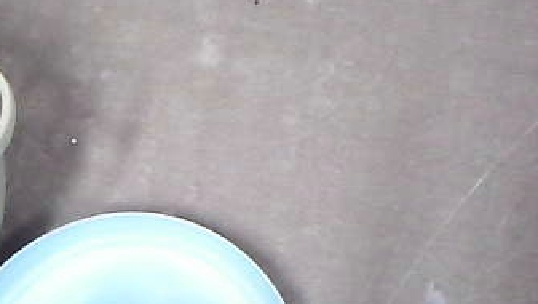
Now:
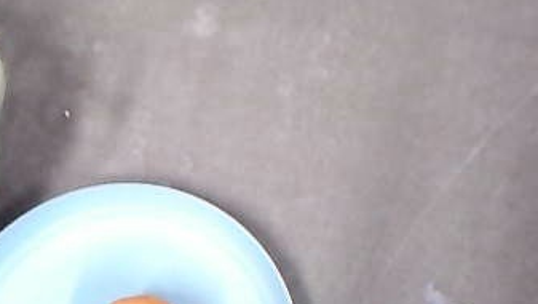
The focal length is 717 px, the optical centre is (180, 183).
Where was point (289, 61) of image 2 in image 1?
[294, 91]
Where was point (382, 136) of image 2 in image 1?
[386, 166]
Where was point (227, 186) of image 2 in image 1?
[232, 214]
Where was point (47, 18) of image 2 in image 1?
[54, 46]
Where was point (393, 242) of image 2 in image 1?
[398, 272]
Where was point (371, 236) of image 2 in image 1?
[375, 265]
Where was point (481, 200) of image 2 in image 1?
[485, 231]
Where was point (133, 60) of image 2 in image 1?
[139, 88]
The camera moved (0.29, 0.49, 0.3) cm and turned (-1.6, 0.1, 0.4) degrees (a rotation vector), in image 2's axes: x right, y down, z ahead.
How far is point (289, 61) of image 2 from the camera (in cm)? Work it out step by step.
Match in image 1: (294, 91)
Lens distortion: small
Corrected for the turn = (294, 91) rotated by (1.6, -0.1, -0.4) degrees = (292, 70)
Disparity in y = 70 - 61 = 9 px, too small to triangulate
Depth ≈ 48.3 cm
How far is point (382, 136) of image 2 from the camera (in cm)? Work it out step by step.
Match in image 1: (386, 166)
Lens distortion: small
Corrected for the turn = (386, 166) rotated by (1.6, -0.1, -0.4) degrees = (385, 145)
Disparity in y = 145 - 136 = 9 px, too small to triangulate
Depth ≈ 45.4 cm
